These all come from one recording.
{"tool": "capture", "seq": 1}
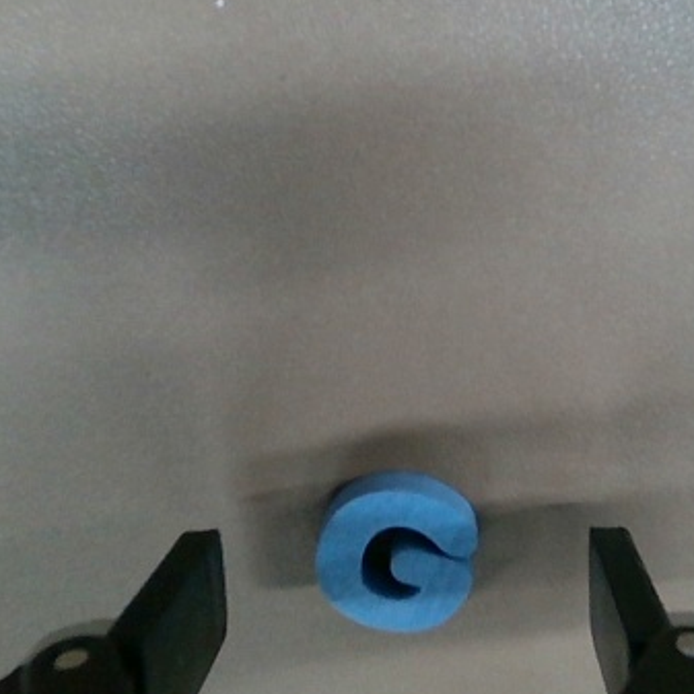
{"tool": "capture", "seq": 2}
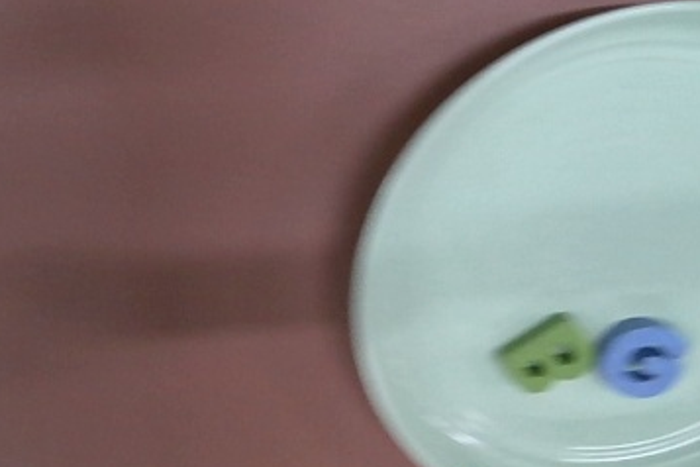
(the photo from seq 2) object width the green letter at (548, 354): 2.3cm
